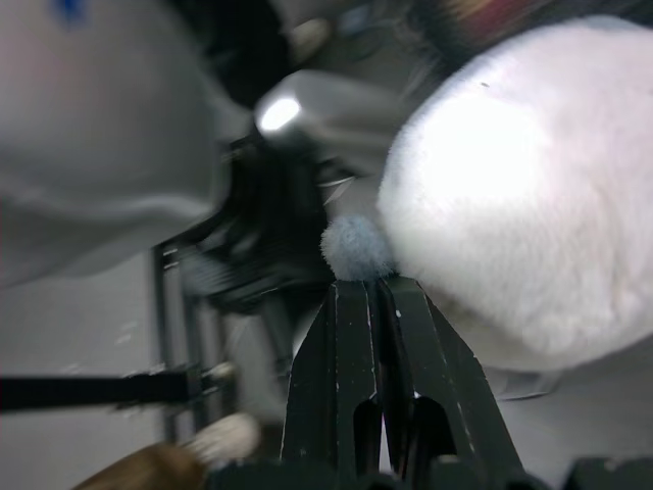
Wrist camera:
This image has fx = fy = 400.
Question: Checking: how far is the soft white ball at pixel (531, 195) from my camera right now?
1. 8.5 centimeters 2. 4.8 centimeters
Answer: 1

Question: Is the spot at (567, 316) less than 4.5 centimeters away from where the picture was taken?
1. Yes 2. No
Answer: 2

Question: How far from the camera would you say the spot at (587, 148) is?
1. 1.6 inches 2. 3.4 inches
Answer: 2

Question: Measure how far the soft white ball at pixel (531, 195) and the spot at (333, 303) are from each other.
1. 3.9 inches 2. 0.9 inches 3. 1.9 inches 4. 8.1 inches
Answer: 3

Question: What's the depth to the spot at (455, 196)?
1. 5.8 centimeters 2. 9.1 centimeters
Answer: 2

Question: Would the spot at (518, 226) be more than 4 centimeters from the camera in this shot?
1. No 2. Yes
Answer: 2

